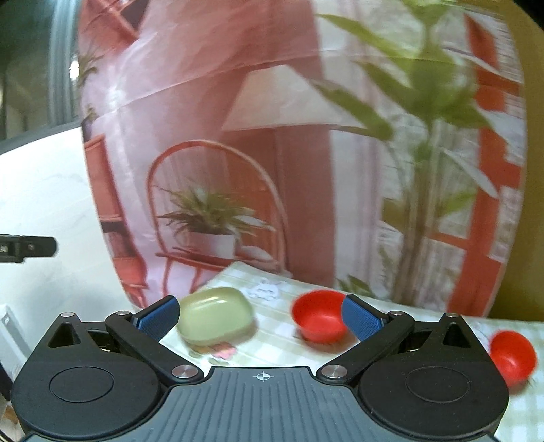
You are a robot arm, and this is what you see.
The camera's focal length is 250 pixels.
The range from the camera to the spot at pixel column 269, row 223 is 60 centimeters.
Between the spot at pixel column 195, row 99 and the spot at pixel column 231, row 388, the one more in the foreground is the spot at pixel column 231, row 388.
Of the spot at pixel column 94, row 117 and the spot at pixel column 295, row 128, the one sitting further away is the spot at pixel column 94, row 117.
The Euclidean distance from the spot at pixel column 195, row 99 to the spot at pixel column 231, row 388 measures 57 centimeters.
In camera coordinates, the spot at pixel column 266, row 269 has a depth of 69 centimeters.
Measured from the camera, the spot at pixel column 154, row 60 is 48 centimeters away.
